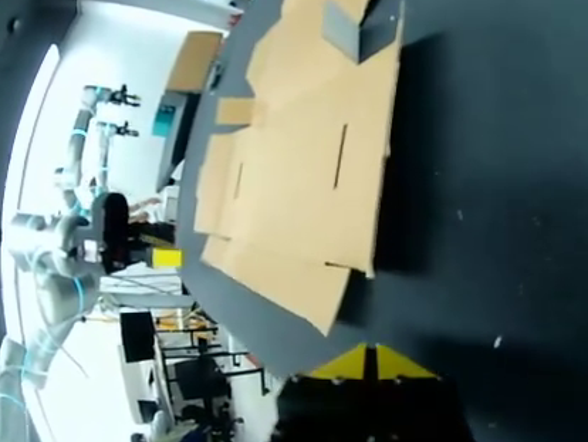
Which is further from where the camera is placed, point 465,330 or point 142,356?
point 142,356

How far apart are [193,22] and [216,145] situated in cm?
352.9

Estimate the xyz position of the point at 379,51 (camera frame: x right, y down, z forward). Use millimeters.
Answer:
(51, -115, 171)

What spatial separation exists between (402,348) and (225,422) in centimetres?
313.4

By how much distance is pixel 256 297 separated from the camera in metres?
0.279

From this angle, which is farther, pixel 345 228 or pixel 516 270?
pixel 345 228

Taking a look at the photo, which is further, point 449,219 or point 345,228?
point 345,228

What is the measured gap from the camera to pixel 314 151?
219 mm

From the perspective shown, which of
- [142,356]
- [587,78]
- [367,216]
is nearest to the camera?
[587,78]

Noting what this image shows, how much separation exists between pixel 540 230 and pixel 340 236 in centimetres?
11.4

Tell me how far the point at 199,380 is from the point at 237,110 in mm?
2712

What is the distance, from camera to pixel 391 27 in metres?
0.166

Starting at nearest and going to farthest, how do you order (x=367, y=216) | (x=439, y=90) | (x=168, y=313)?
(x=439, y=90) → (x=367, y=216) → (x=168, y=313)

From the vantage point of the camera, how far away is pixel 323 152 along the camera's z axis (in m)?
0.208

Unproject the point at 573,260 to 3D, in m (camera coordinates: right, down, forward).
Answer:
(0.094, 0.013, 0.068)

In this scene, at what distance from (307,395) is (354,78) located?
0.194m

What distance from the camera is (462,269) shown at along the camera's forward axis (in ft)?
0.354

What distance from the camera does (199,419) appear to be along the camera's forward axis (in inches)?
90.31

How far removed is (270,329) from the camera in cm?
25.0

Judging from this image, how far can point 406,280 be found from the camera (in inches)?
5.23

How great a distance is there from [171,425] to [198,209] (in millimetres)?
2607

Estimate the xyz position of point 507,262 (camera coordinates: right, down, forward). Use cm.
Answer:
(8.0, 1.6, 9.0)

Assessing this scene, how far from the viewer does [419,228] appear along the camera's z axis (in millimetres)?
130
